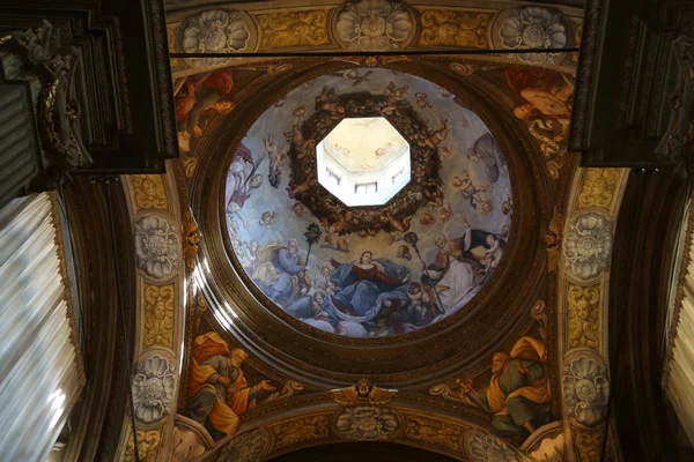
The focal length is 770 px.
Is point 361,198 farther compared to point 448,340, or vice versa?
point 361,198

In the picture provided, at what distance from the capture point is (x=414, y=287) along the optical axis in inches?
656

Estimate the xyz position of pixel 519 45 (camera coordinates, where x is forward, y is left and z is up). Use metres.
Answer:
(10.57, -2.38, 2.55)

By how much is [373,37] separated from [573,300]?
566 cm

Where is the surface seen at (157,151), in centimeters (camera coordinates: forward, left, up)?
(848, 209, 87)

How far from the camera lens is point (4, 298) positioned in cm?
865

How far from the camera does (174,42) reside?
1041 cm

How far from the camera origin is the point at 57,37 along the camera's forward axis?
23.5 ft

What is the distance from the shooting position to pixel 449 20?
10.8 metres

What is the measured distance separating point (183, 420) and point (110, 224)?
11.9ft

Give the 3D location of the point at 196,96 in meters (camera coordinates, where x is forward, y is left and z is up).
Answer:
(12.33, 2.42, 2.16)

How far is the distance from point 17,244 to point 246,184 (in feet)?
23.7

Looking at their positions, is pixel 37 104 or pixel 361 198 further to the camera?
pixel 361 198

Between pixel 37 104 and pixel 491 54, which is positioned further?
pixel 491 54

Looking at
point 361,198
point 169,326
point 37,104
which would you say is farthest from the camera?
point 361,198

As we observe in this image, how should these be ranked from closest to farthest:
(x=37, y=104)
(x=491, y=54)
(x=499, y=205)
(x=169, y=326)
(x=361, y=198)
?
(x=37, y=104) < (x=491, y=54) < (x=169, y=326) < (x=499, y=205) < (x=361, y=198)

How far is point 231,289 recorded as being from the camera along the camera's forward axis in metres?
14.8

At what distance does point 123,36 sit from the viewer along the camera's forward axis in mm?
7887

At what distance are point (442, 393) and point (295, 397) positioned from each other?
271 cm

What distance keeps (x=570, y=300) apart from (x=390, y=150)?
7.16 meters

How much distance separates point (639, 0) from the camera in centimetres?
749

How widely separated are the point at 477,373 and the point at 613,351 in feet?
8.31

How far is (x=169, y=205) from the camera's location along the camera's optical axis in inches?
505
